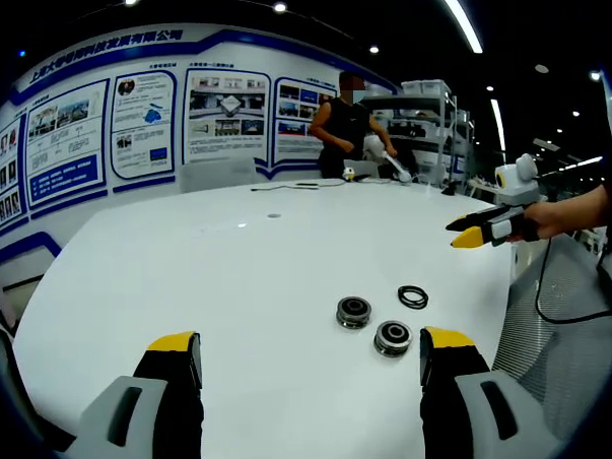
(1) distance from camera to pixel <198, 257>? Measure in metres.
Solution: 0.37
(2) How do pixel <388, 185> and pixel <324, 97> compare, which is closer to the camera?
Solution: pixel <388, 185>
(3) i need the depth for pixel <171, 115>
Measure in metres.
Solution: 1.52
(4) Is it pixel <281, 362> or pixel <297, 70> that's farther from the camera?
Solution: pixel <297, 70>
(5) How far is pixel <276, 159> from where the picture was taken? Measure in metres.
Solution: 2.37
